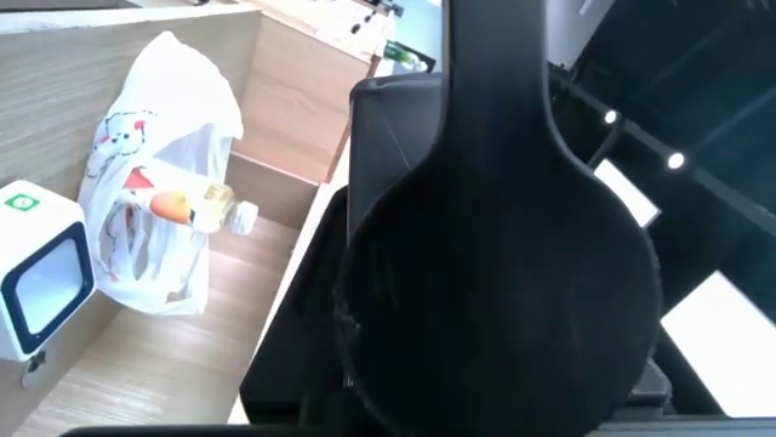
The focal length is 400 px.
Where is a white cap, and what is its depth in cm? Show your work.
Pixel: (244, 213)
Edge pixels: (238, 233), (248, 203)
Span in the image = √((248 − 238)² + (233 − 203)²) = 32 px
True span ≈ 3.7 cm
Depth = focal length × true span / span in the image = 400 × 3.7 / 32 = 46.2 cm
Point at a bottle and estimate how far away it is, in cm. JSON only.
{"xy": [167, 192], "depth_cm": 43.3}
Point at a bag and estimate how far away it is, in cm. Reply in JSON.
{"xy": [171, 121], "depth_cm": 41.3}
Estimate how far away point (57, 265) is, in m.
0.33
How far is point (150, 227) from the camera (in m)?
0.60
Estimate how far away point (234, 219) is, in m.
0.46
